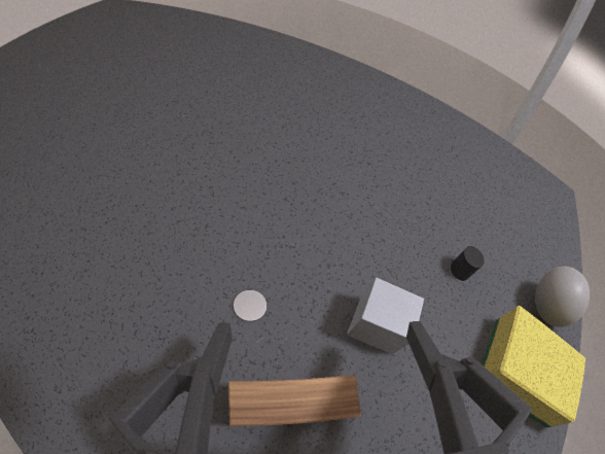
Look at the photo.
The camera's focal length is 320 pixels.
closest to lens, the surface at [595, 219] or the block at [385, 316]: the block at [385, 316]
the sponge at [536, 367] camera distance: 18.2 cm
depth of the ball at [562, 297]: 21.1 cm
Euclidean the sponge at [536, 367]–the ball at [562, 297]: 7.4 cm
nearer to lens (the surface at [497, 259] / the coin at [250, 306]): the coin at [250, 306]
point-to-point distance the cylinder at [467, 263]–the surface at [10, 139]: 55.0 cm
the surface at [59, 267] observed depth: 20.8 cm
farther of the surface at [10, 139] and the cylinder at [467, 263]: the surface at [10, 139]
